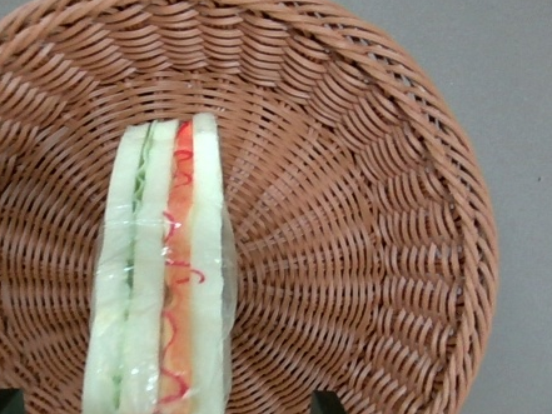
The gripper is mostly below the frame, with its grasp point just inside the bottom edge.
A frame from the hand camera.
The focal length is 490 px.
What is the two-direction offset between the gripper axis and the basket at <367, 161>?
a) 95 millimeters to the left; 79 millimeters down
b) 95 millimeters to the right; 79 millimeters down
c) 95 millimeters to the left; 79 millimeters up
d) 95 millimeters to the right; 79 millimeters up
d
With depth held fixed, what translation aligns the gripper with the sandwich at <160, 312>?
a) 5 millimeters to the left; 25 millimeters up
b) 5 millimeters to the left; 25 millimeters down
a
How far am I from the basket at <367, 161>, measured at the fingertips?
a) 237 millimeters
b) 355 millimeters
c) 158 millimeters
c
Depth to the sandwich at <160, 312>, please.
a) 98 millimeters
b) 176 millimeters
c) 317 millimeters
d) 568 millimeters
b
